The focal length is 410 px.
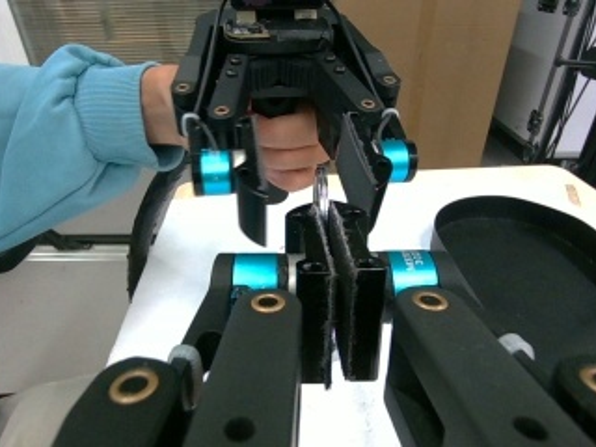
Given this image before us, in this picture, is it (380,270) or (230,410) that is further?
(380,270)

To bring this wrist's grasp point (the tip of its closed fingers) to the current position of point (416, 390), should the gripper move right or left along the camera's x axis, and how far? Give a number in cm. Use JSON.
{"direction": "right", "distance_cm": 1.7}

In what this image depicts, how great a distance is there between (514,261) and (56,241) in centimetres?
165.6

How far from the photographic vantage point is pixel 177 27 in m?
2.263

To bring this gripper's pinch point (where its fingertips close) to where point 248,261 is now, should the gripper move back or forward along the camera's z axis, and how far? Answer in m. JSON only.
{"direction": "back", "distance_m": 0.022}

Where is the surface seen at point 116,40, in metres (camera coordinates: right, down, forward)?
(-1.040, -1.051, 2.259)

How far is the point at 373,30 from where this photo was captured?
5.545 feet

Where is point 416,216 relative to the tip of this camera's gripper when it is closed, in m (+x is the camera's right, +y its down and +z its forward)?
(0.137, -0.014, 0.378)

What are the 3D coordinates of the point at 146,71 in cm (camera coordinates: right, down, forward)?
(-10.7, -10.7, 28.0)

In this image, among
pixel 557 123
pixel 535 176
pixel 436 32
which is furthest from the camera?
pixel 436 32

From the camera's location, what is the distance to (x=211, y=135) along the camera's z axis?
147mm

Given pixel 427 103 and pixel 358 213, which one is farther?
pixel 427 103

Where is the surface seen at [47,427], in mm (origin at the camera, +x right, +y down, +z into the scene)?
(-261, 213, 409)

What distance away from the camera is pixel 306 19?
19.0 centimetres

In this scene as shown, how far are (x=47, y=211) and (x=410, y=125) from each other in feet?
6.001

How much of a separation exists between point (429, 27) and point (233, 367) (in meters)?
1.935

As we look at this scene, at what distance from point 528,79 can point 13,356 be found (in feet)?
8.336

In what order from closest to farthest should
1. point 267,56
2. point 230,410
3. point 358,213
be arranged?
point 230,410 → point 358,213 → point 267,56

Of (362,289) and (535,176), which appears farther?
(535,176)

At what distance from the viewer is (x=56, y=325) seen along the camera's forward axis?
125.6 cm

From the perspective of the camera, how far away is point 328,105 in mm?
172

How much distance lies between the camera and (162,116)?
0.278 meters

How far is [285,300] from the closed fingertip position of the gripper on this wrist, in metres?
0.042

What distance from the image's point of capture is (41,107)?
0.276 m

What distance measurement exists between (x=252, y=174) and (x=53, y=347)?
1330mm

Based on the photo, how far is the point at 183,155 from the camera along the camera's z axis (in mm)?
324

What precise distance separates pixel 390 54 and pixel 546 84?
83.4 centimetres
